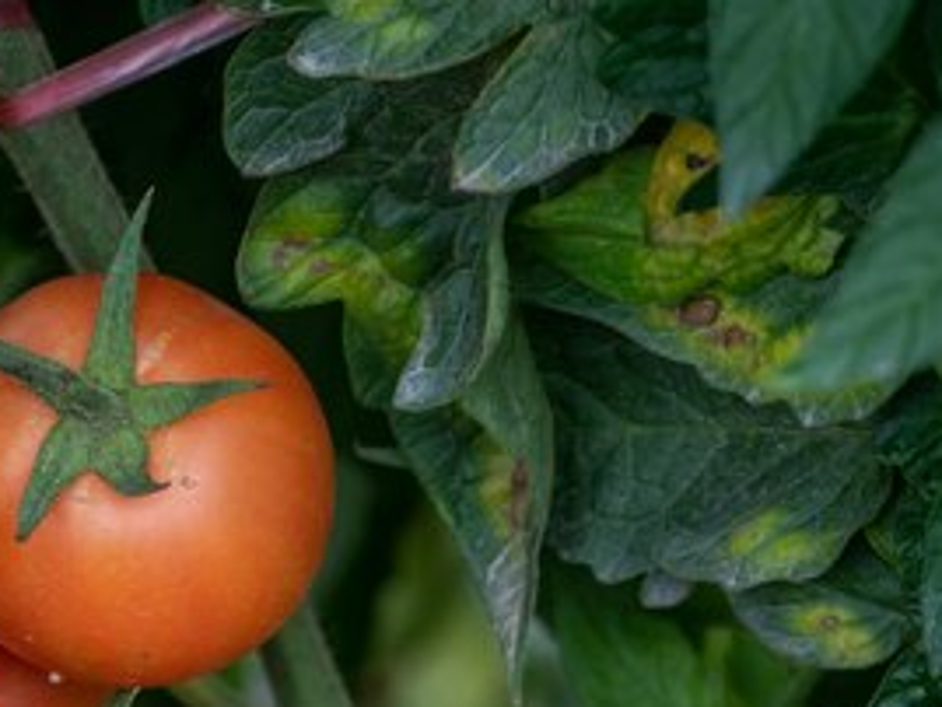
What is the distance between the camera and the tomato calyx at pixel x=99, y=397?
roughly 588 mm
